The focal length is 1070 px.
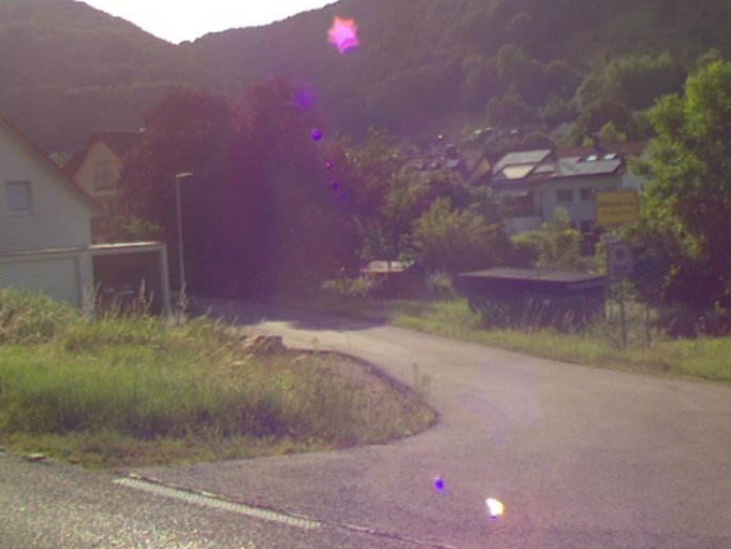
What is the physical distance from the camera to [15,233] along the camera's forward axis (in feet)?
138

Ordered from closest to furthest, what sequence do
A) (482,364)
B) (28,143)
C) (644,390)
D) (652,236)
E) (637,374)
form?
1. (644,390)
2. (637,374)
3. (482,364)
4. (652,236)
5. (28,143)

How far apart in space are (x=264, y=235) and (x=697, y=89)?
19339 mm

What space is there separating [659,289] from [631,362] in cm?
1877

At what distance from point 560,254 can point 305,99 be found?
64.5ft

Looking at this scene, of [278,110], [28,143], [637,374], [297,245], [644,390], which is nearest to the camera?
[644,390]

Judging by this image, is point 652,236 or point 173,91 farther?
point 173,91

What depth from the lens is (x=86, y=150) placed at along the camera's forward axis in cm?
7901

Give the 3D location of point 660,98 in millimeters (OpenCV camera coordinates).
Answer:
(10640, -6183, 38559)

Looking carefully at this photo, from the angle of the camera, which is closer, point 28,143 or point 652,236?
point 652,236

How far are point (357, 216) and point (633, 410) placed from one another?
38324 mm

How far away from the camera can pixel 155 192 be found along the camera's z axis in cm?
4983

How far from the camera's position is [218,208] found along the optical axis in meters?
46.2

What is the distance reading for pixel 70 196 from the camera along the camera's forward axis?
43.0 metres

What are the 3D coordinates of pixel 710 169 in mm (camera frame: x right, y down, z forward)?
(11105, -3304, 34717)

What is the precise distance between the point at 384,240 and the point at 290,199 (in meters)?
9.53

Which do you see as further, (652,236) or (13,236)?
(13,236)

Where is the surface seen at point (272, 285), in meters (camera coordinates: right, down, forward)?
(-3.92, 0.43, 44.69)

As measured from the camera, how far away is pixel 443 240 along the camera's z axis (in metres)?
53.9

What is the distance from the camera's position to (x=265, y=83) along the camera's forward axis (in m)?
48.3

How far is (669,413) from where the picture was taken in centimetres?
1104

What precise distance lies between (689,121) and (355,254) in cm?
2983

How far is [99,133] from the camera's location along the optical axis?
258 feet
